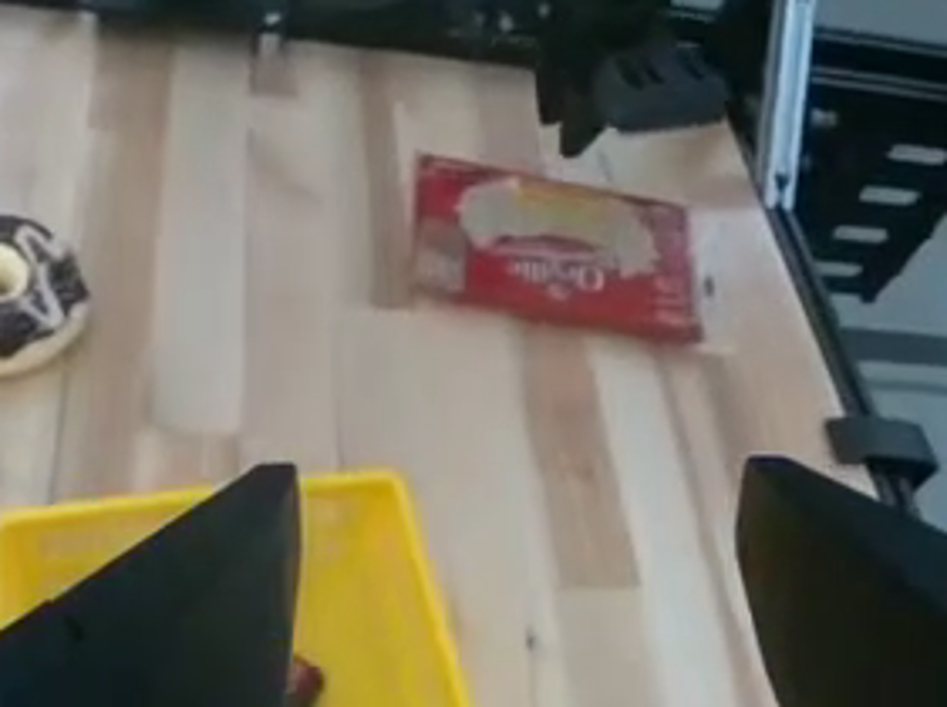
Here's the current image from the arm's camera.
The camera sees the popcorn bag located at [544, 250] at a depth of 23.4 inches.
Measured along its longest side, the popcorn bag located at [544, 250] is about 6.2 inches.
